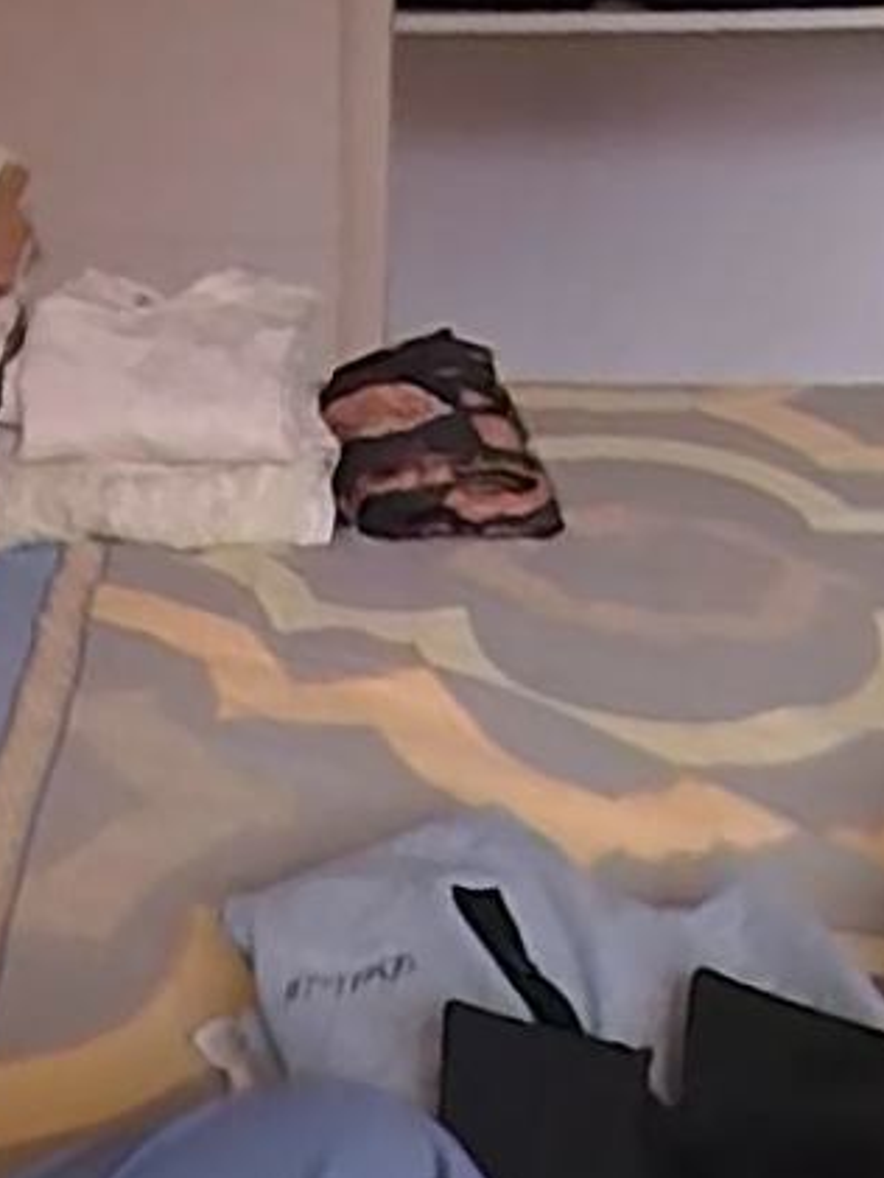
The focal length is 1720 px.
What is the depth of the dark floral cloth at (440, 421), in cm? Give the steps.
Endpoints: (332, 489), (555, 489)
Real size ≈ 15.8 cm
Apparent size = 555 − 332 = 223 px
Depth = focal length × real size / apparent size = 1720 × 15.8 / 223 = 121.9 cm
